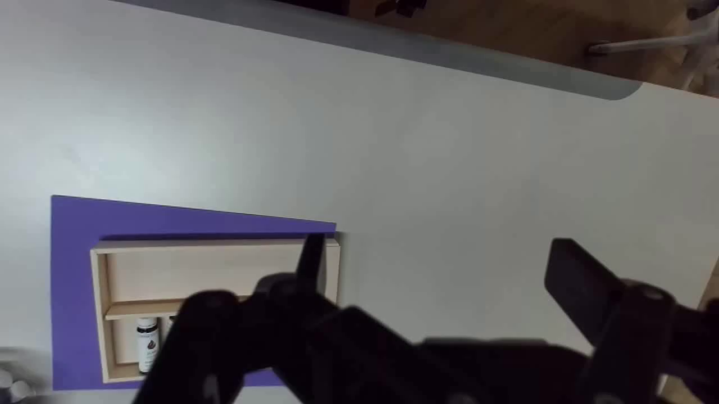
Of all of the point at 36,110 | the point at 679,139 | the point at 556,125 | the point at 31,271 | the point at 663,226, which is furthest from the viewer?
the point at 663,226

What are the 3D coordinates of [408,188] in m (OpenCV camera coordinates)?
(0.064, -0.022, 0.569)

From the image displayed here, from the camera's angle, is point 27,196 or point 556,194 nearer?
point 27,196

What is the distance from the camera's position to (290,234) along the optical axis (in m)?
0.543

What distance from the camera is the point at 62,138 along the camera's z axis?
443 millimetres

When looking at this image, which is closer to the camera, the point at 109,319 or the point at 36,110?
the point at 36,110

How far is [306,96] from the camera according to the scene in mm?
497

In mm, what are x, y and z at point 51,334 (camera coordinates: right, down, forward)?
(-377, 159, 501)

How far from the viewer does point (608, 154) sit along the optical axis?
2.108 ft

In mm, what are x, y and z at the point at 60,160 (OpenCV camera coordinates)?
(-328, -47, 449)

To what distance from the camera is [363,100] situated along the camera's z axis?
51.6 cm

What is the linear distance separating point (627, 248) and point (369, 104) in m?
0.531

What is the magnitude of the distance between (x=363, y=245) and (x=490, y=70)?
0.958 feet

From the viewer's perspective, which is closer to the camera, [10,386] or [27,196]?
[27,196]

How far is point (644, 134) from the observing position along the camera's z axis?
0.648 m

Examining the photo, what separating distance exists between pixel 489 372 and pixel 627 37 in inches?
74.15

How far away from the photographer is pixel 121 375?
0.519 metres

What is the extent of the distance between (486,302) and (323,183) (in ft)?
1.108

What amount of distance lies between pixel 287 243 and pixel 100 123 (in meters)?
0.247

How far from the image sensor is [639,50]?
1.463 m

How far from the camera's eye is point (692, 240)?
2.465 feet

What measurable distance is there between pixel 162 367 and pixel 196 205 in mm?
447

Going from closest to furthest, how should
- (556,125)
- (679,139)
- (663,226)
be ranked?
(556,125) → (679,139) → (663,226)
